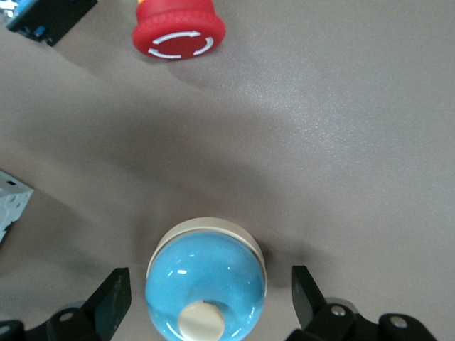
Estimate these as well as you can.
**As seen in the frame, on which horizontal side of the fingertips is the white circuit breaker?**
left

**Given the location of the red button at pixel column 174, row 28, what camera-frame translation (left/right, up/down, forward/back) would bring the white circuit breaker at pixel column 15, row 193 to it? Use millimeters.**
right by 84 millimeters; up by 63 millimeters; back by 33 millimeters

